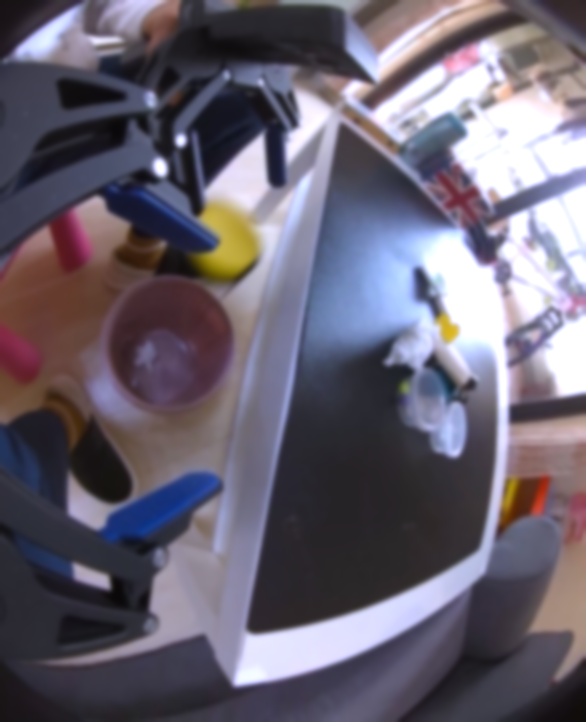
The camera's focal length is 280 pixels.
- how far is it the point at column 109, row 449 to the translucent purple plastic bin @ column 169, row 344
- 0.254 meters
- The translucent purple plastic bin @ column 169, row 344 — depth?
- 0.553 meters
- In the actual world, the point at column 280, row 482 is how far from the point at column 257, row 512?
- 0.028 meters
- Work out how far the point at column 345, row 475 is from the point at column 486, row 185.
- 0.658 meters
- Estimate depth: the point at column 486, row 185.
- 0.415 meters
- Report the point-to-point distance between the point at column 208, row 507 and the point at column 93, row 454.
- 0.281 meters
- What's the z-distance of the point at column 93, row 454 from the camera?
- 0.379 meters
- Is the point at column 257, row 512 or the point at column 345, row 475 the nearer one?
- the point at column 257, row 512
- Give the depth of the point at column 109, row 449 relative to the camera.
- 0.408 meters
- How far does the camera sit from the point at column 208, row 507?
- 0.540 meters
